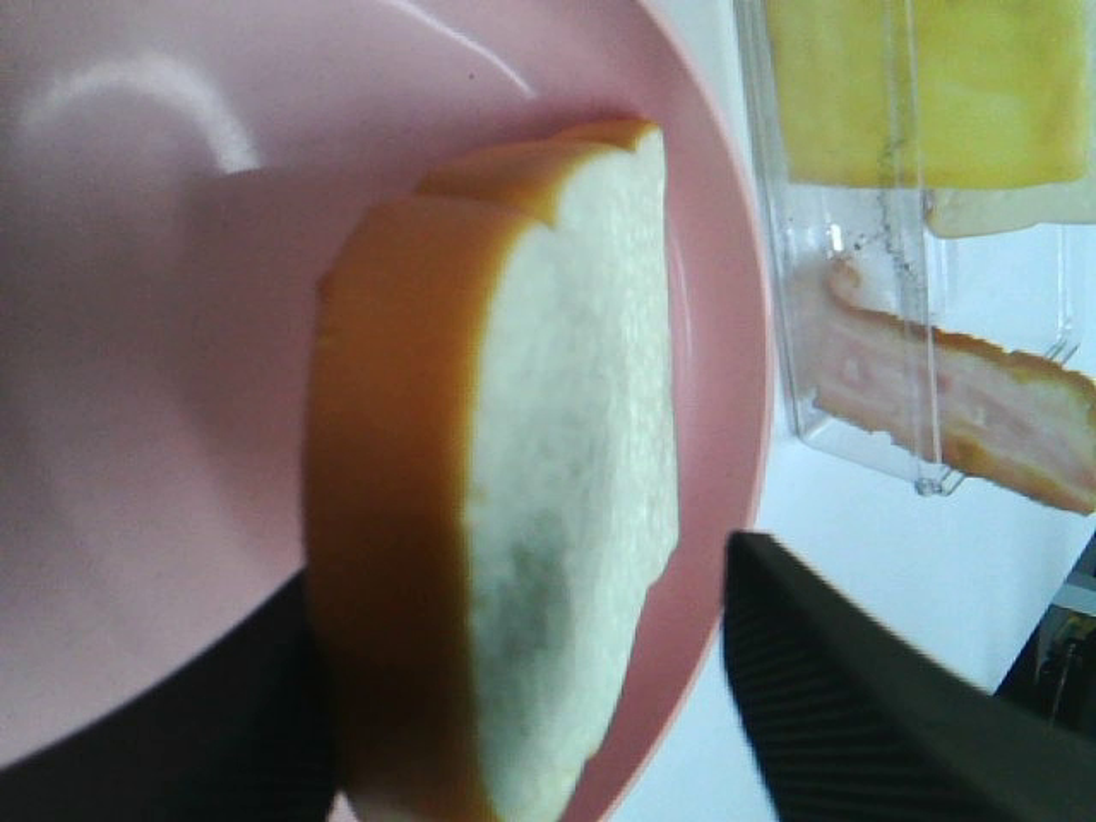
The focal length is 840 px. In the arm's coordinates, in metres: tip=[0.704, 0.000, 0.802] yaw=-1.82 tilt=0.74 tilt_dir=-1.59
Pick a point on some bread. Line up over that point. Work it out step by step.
Bread: pixel (492, 466)
Going straight down, the gripper lands at: (317, 478)
Error right in the image ≈ -0.026 m (measured in the arm's xy plane; from this camera angle, the point appears right of the landing spot)
Error up in the image ≈ 0.030 m
Image right, in the arm's axes = (cos(yaw), sin(yaw)) = (cos(-1.82), sin(-1.82)) = (-0.247, -0.969)
Image up, in the arm's axes = (-sin(yaw), cos(yaw)) = (0.969, -0.247)
Move = error right * image right + error up * image up = -0.026 * (-0.247, -0.969) + 0.030 * (0.969, -0.247) = (0.035, 0.018) m
New position = tip + move = (0.704, 0.000) + (0.035, 0.018) = (0.739, 0.018) m
Distance to move = sqrt(0.035^2 + 0.018^2) = 0.039 m
Lined up already (within 0.02 m)? 0.039 >= 0.02, so no
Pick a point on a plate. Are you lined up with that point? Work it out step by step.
Plate: pixel (196, 149)
Going straight down, the gripper lands at: (317, 478)
Error right in the image ≈ -0.019 m
Error up in the image ≈ 0.062 m
Image right, in the arm's axes = (cos(yaw), sin(yaw)) = (cos(-1.82), sin(-1.82)) = (-0.247, -0.969)
Image up, in the arm's axes = (-sin(yaw), cos(yaw)) = (0.969, -0.247)
Move = error right * image right + error up * image up = -0.019 * (-0.247, -0.969) + 0.062 * (0.969, -0.247) = (0.065, 0.003) m
New position = tip + move = (0.704, 0.000) + (0.065, 0.003) = (0.769, 0.003) m
Distance to move = sqrt(0.065^2 + 0.003^2) = 0.065 m
Lined up (within 0.02 m)? 0.065 >= 0.02, so no
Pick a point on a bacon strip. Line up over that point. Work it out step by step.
Bacon strip: pixel (1018, 415)
Going straight down, the gripper lands at: (317, 478)
Error right in the image ≈ 0.168 m
Error up in the image ≈ 0.000 m
Image right, in the arm's axes = (cos(yaw), sin(yaw)) = (cos(-1.82), sin(-1.82)) = (-0.247, -0.969)
Image up, in the arm's axes = (-sin(yaw), cos(yaw)) = (0.969, -0.247)
Move = error right * image right + error up * image up = 0.168 * (-0.247, -0.969) + 0.000 * (0.969, -0.247) = (-0.041, -0.163) m
New position = tip + move = (0.704, 0.000) + (-0.041, -0.163) = (0.663, -0.163) m
Distance to move = sqrt((-0.041)^2 + (-0.163)^2) = 0.168 m
Lined up already (within 0.02 m)? 0.168 >= 0.02, so no
